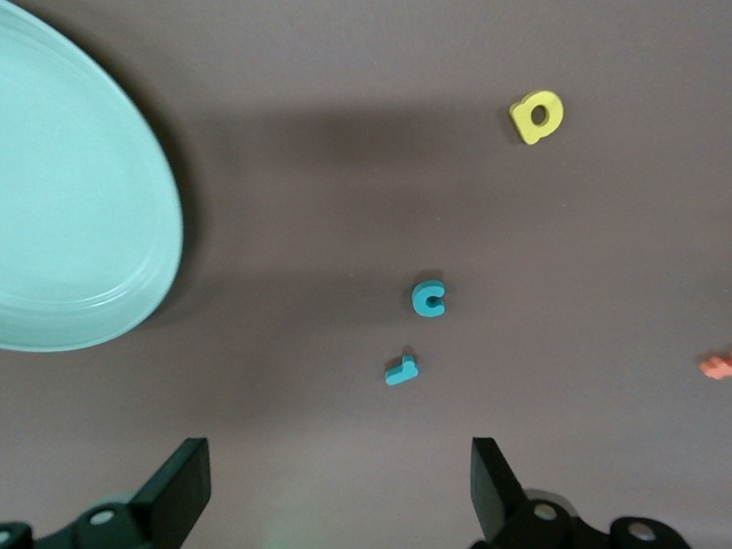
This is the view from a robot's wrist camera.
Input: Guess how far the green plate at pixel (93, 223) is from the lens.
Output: 0.257 m
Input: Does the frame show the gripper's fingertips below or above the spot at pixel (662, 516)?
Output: above
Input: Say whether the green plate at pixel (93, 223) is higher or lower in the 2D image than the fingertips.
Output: higher
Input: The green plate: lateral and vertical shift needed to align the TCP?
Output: left by 0.151 m and up by 0.086 m
